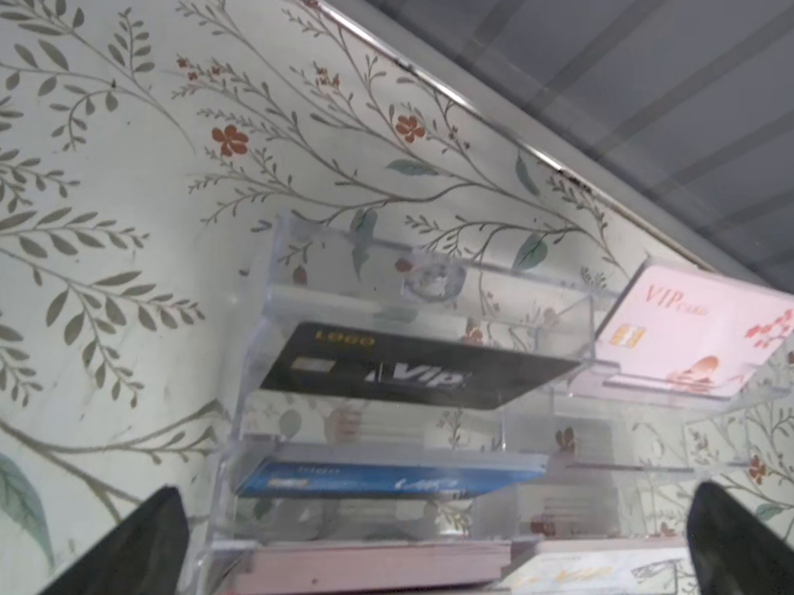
### Which way would a fan aimed from the black card at [398, 375] at the pink card at [695, 335] push the air, right or left as seen by the camera?
A: left B: right
B

### To make space for a caption beside the pink card at [695, 335], away from the black card at [398, 375], should the image be padded on the left or right edge?
A: left B: right
B

